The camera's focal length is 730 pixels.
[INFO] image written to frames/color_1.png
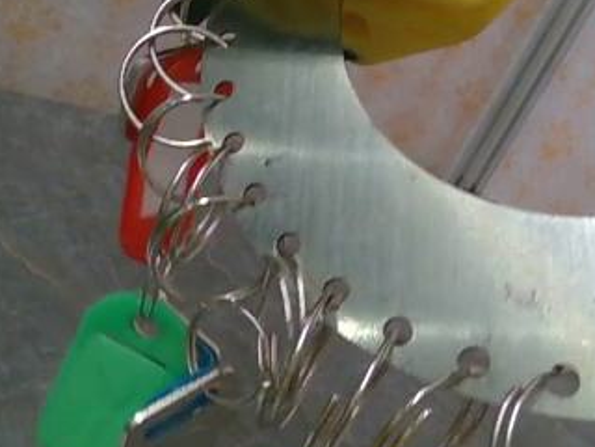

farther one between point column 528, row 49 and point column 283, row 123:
point column 528, row 49
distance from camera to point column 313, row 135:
11.8 centimetres
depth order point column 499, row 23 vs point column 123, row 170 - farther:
point column 499, row 23
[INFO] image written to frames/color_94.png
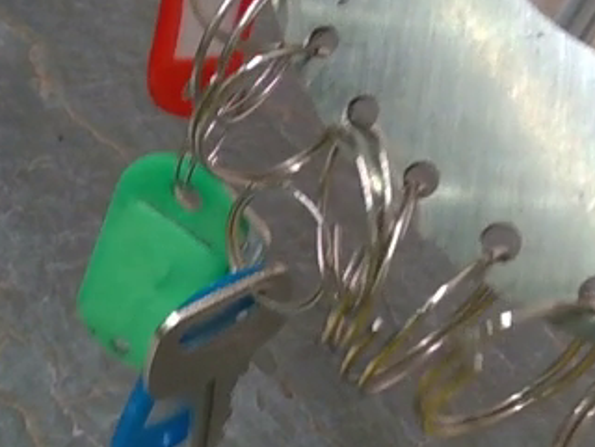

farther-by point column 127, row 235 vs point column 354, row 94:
2.9 centimetres
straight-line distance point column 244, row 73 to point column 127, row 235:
3.5 centimetres
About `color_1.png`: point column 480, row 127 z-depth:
88.8 centimetres
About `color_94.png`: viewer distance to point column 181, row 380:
11.2 centimetres
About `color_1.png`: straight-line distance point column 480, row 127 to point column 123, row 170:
49.3 centimetres
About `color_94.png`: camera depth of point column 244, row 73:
9.4 centimetres
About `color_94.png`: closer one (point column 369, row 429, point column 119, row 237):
point column 119, row 237
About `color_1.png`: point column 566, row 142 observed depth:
81.7 centimetres
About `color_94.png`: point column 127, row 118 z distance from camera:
41.8 centimetres
